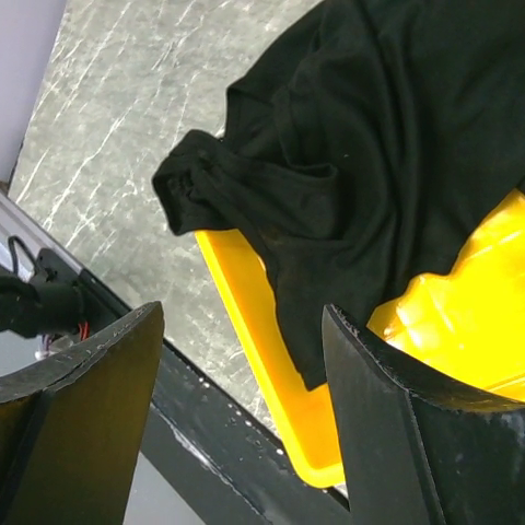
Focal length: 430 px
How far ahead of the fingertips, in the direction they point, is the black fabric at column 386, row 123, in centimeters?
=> 17.0 centimeters.
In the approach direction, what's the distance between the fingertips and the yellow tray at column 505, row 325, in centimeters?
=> 7.1 centimeters.
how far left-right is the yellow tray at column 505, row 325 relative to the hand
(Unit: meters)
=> Right by 0.174 meters.
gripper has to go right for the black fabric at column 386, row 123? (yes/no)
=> Yes.
